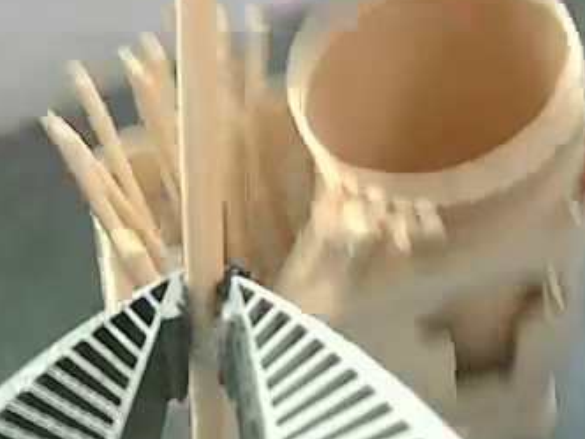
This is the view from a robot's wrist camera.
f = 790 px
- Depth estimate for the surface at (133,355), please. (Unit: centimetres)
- about 11.3 centimetres
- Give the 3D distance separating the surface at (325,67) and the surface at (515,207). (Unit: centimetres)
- about 6.5 centimetres
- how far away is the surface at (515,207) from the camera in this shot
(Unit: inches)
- about 8.3 inches
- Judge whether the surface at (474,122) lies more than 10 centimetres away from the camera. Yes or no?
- yes
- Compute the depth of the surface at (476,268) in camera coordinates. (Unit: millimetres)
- about 224 millimetres
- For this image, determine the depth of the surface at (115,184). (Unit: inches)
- about 10.1 inches
